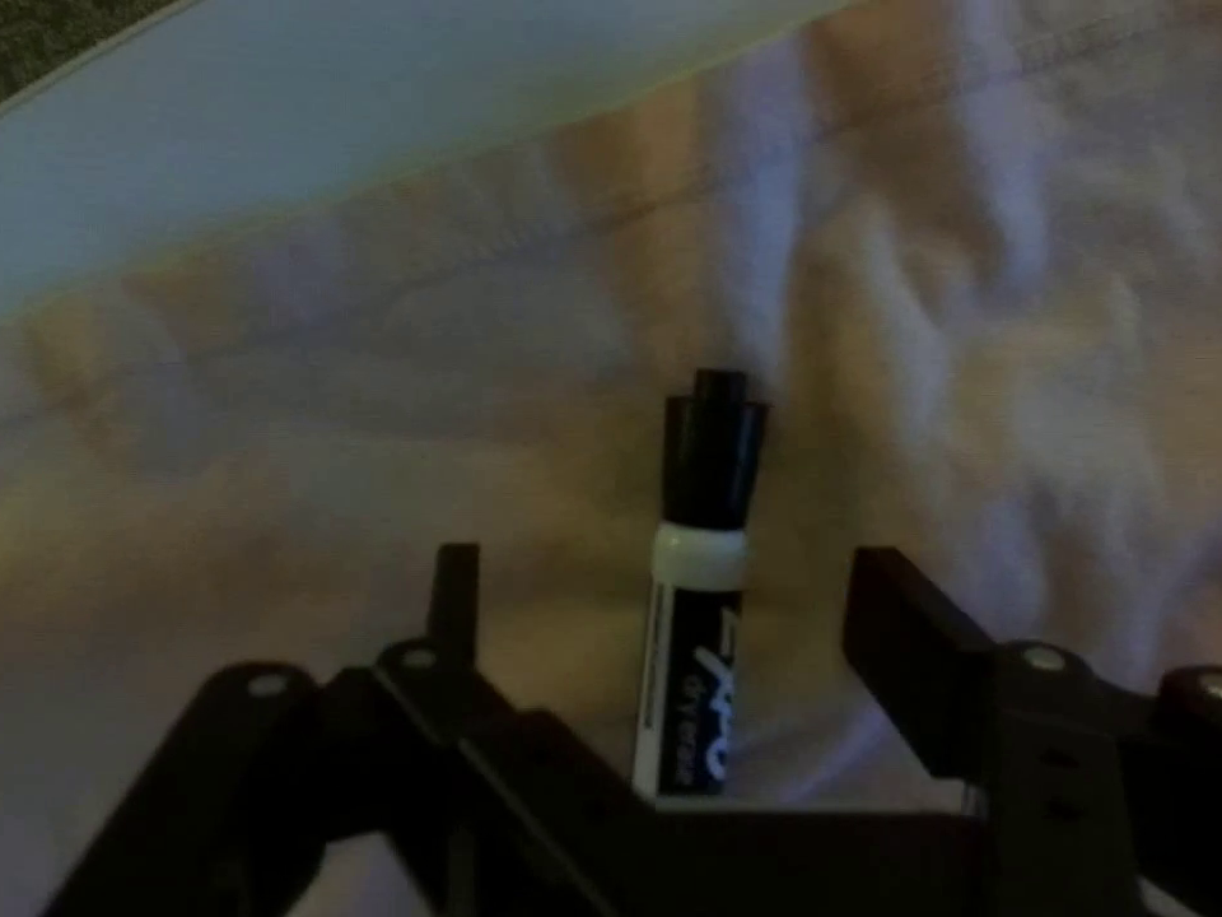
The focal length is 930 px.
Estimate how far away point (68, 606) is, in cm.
20.1
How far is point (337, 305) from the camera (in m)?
0.184
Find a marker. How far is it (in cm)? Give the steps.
Location: (710, 422)
Edges: (652, 580), (743, 589)
Size in the image = sqrt((743 - 652)**2 + (589 - 580)**2) = 91 px
Physical size ~ 1.7 cm
Depth = focal length * physical size / size in the image = 930 * 1.7 / 91 = 17.4 cm
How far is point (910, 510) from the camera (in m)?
0.177
